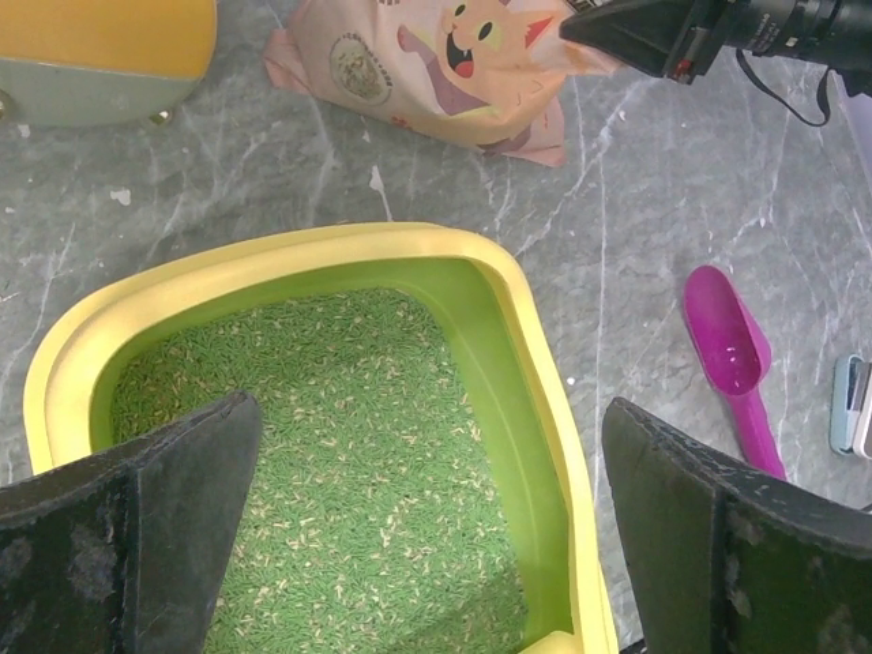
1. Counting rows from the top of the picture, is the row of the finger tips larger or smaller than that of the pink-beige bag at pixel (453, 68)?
The row number is larger for the finger tips.
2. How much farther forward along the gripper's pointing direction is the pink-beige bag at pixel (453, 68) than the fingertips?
Looks like 31.5 cm.
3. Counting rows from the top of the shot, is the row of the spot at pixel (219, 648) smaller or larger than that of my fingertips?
The row number is larger for the spot at pixel (219, 648).
